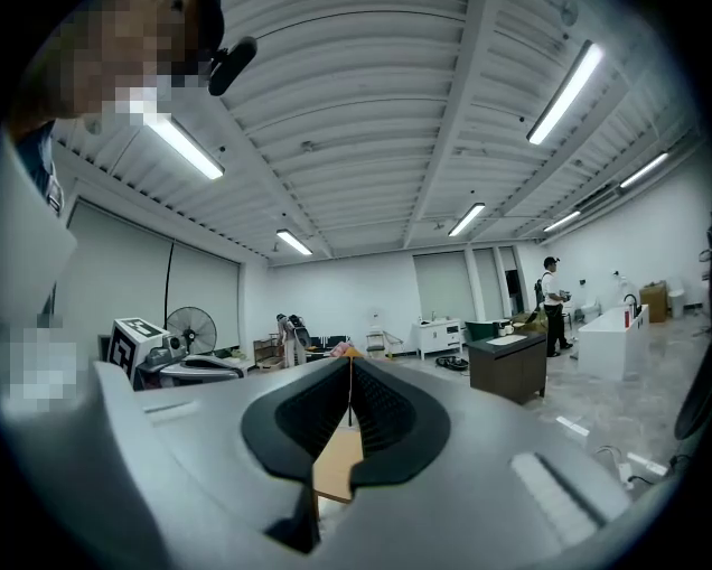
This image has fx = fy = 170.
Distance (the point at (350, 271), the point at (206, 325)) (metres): 3.35
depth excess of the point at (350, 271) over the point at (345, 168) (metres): 2.69
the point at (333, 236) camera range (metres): 3.63
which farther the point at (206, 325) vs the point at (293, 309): point at (293, 309)
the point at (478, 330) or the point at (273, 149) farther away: point at (478, 330)
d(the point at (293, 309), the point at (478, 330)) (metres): 4.63
